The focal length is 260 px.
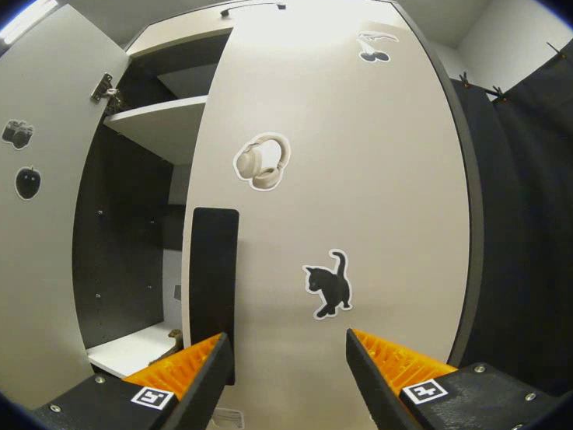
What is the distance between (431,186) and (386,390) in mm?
182

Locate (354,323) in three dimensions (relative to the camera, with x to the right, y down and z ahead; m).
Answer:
(0.054, 0.097, 0.173)

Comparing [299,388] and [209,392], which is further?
[299,388]

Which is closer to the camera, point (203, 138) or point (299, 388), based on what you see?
point (299, 388)

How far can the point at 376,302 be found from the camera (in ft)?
0.574

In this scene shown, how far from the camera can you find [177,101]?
0.975 feet

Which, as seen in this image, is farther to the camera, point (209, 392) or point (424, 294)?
point (424, 294)

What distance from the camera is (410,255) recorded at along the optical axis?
0.180 m

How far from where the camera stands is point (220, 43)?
0.324 m

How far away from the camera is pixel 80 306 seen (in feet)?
0.882

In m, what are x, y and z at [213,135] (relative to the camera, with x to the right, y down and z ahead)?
(-0.067, -0.083, 0.211)

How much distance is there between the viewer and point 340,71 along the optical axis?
8.62 inches

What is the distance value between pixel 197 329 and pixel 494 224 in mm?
880

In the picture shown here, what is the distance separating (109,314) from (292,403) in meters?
0.383

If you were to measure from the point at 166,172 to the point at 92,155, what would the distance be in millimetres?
248

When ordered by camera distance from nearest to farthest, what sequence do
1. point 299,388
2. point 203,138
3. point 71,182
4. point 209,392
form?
point 209,392, point 299,388, point 203,138, point 71,182

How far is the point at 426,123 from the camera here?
201mm

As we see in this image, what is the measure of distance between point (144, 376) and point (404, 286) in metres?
0.189

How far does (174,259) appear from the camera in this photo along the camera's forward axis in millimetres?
552

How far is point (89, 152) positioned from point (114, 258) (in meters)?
0.223

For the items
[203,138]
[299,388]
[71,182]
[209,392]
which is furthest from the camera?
[71,182]

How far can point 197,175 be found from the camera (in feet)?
0.669

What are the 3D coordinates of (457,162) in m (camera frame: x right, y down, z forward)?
(0.163, -0.057, 0.191)
